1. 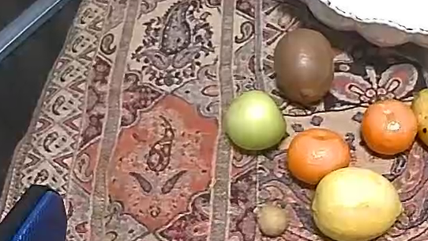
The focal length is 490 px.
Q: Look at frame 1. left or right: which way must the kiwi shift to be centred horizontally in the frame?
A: left
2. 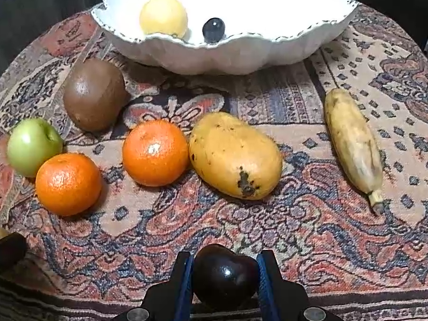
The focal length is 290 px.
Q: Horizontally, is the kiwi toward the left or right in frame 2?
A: left
